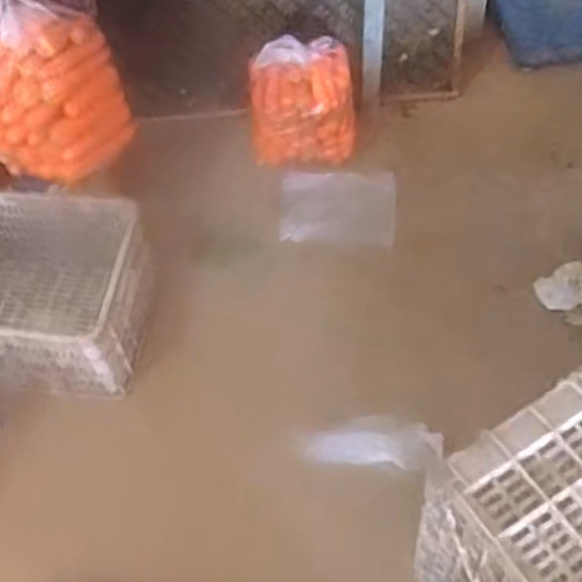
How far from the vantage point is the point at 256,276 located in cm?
193.3

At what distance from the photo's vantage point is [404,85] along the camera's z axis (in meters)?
2.093

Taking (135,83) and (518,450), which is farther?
(135,83)

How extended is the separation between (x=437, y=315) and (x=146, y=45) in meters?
1.068

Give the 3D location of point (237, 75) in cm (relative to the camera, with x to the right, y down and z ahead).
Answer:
(-15.1, -61.2, 210.5)

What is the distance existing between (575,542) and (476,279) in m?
0.966

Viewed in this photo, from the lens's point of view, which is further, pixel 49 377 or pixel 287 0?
pixel 287 0

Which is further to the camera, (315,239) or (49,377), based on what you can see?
(315,239)

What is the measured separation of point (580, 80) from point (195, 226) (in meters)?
1.248

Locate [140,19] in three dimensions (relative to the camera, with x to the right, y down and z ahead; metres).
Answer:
(-0.406, -0.733, 1.990)

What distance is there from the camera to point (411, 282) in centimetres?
187.1

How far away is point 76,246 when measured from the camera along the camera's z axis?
5.857 ft

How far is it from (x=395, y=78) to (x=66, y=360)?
1172mm

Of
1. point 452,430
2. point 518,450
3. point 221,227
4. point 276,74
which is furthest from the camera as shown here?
point 221,227

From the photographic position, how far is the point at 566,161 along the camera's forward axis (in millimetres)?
2088

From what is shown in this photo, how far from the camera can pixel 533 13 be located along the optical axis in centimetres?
227.7

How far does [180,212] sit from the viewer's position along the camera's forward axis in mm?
2011

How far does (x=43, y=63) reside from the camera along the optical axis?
142.0 cm

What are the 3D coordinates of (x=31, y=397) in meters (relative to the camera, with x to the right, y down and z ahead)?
(-0.529, 0.217, 1.550)

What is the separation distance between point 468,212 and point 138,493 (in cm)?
110.7

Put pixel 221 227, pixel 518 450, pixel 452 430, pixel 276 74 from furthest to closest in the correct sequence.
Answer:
pixel 221 227, pixel 276 74, pixel 452 430, pixel 518 450

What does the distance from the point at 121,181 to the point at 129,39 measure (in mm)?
392

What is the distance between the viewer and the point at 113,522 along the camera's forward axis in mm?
1616
